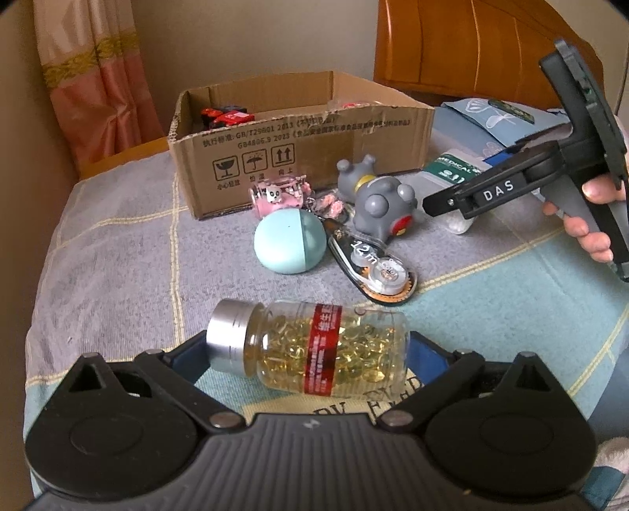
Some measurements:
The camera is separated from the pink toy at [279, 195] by 0.233m.
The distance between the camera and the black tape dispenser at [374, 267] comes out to 0.193m.
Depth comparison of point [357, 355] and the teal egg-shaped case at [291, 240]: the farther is the teal egg-shaped case at [291, 240].
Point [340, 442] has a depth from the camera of 0.051m.
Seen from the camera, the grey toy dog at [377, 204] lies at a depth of 0.206m.
